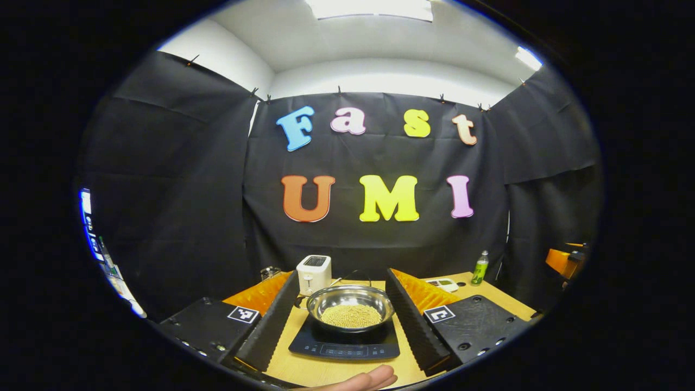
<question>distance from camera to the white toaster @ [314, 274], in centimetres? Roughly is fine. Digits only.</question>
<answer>58</answer>
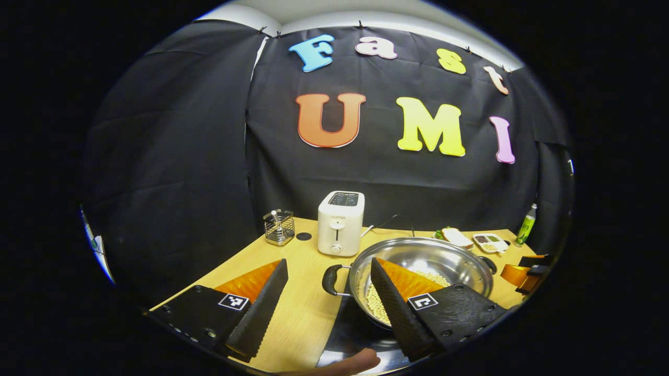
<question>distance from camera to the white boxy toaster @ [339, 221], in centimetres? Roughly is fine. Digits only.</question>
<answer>40</answer>
